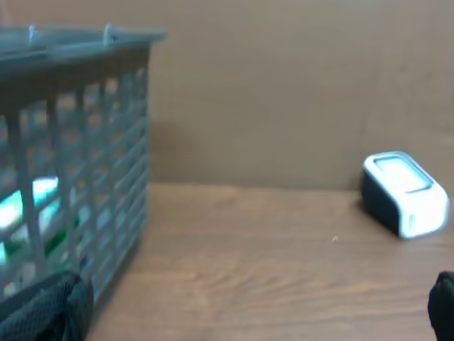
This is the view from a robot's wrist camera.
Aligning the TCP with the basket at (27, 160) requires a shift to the left.
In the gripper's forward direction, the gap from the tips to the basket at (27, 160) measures 12.1 centimetres.
